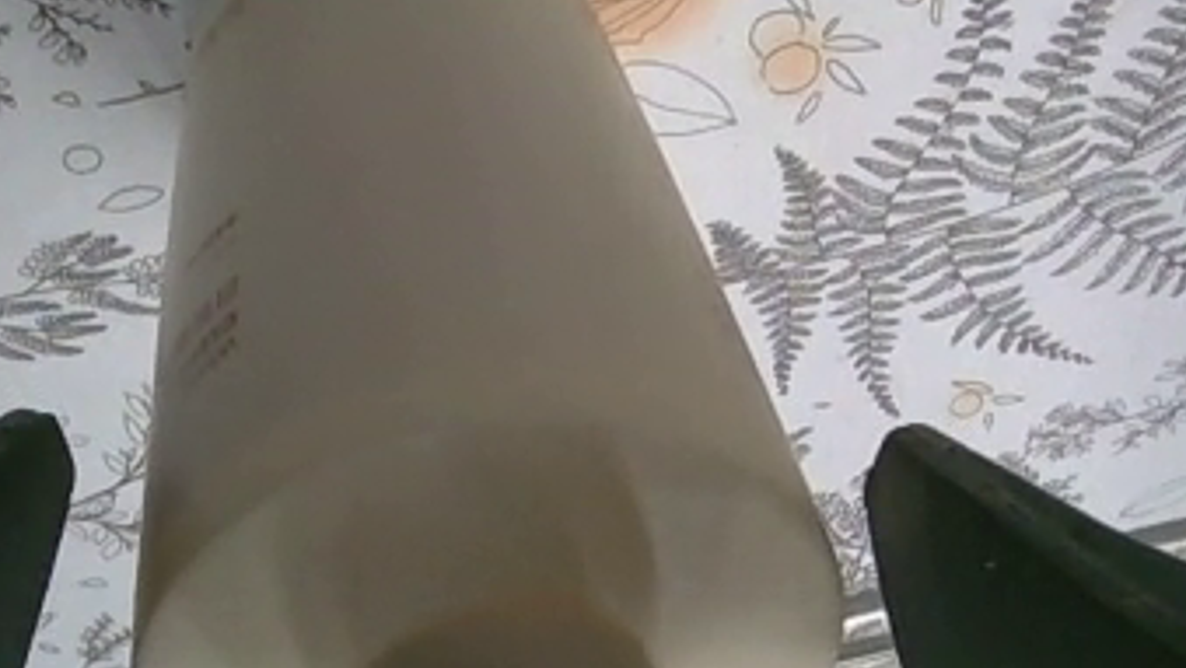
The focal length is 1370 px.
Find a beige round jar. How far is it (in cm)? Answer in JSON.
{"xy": [477, 571], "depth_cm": 11.6}
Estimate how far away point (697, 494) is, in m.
0.117
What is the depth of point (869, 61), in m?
0.245
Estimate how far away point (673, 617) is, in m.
0.121
